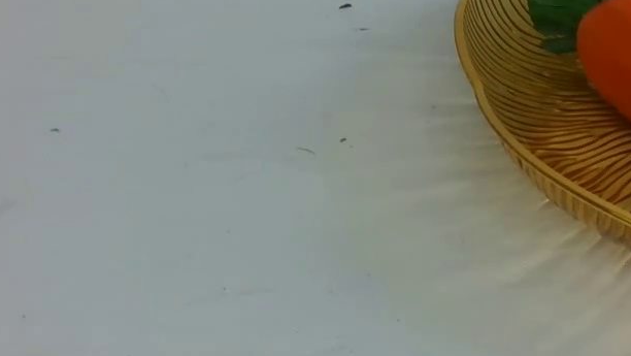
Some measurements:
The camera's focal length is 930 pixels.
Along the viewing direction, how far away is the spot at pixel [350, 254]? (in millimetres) 305
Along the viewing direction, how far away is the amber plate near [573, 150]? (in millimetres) 341
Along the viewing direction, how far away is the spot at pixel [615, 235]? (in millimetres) 296
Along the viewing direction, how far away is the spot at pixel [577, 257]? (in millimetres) 305
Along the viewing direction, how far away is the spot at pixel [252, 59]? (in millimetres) 397
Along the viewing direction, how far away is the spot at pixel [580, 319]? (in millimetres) 284
